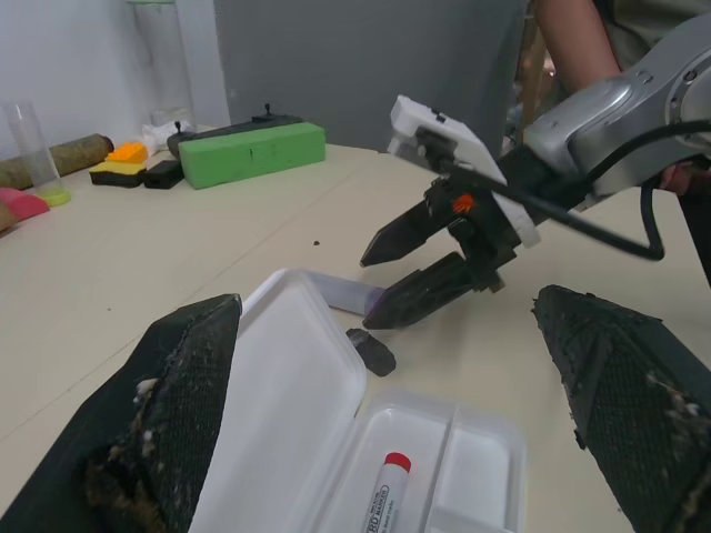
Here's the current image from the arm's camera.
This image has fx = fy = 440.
The depth at pixel (44, 400) is 272 millimeters.
A string stretched from pixel (273, 368) to pixel (239, 23) would measure 861 millimeters.
The distance between the lens and pixel (121, 79) is 719 millimeters.
Between pixel (330, 400) and pixel (239, 23), the greater distance from the camera belongs to pixel (239, 23).
Between pixel (314, 200) and pixel (273, 368), the one that lies farther from the camera is pixel (314, 200).
The range from the camera to pixel (101, 339) is 319 millimeters.
The straight-line distance between pixel (44, 400) and pixel (101, 339) is 57 millimeters.
The segment joining pixel (121, 79) and pixel (330, 400) has a length of 725 millimeters.
